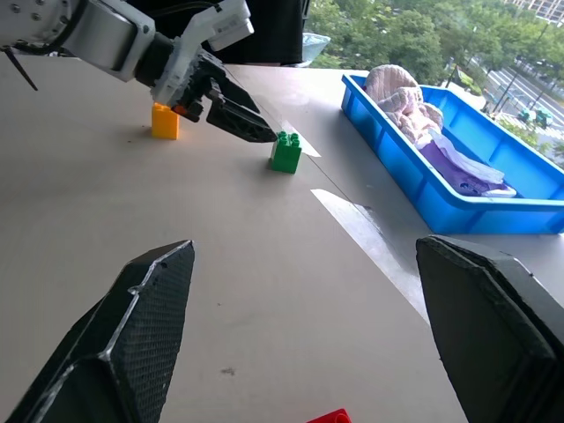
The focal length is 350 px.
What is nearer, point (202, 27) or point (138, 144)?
point (202, 27)

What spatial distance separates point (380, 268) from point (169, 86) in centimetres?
26.4

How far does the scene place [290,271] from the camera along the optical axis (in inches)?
12.02

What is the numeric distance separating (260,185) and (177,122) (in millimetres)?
128

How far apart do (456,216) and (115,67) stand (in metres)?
0.375

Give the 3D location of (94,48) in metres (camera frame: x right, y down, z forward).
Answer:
(-0.154, -0.138, 0.290)

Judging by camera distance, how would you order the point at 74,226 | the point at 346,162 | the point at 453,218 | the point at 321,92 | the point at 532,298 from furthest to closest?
1. the point at 321,92
2. the point at 346,162
3. the point at 453,218
4. the point at 74,226
5. the point at 532,298

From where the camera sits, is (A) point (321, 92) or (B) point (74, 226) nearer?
(B) point (74, 226)

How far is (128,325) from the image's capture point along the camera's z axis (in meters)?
0.063

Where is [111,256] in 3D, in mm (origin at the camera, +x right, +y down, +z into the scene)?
(-133, 35, 277)

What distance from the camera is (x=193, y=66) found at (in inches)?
12.88

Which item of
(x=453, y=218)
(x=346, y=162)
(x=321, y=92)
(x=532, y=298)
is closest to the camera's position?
(x=532, y=298)

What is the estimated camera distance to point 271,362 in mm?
239

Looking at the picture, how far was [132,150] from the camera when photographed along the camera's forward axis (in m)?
0.388

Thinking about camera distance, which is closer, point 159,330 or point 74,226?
point 159,330

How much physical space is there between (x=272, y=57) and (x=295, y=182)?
53.0cm

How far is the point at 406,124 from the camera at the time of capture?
0.503m

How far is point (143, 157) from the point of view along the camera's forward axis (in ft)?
1.260

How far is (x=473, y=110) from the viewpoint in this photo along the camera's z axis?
59.2 cm

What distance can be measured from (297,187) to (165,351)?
1.104 feet

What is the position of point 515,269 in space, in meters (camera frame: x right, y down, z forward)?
(0.049, 0.012, 0.070)

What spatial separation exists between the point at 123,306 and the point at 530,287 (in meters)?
0.078

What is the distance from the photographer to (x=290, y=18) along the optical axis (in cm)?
80.2
